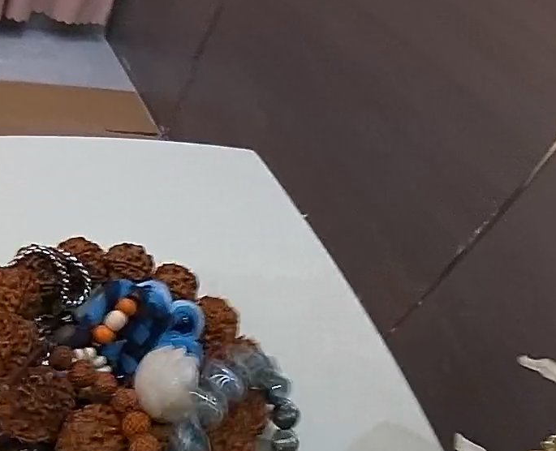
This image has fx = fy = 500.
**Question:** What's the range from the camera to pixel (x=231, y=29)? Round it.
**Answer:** About 0.99 meters

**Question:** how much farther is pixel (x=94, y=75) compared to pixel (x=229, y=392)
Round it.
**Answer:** About 1.21 meters

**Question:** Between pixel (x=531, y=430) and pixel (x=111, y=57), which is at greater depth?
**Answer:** Pixel (x=111, y=57)

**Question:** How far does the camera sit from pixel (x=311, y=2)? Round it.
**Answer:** About 0.80 meters

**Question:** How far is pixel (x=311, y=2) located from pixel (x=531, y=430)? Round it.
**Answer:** About 0.71 meters

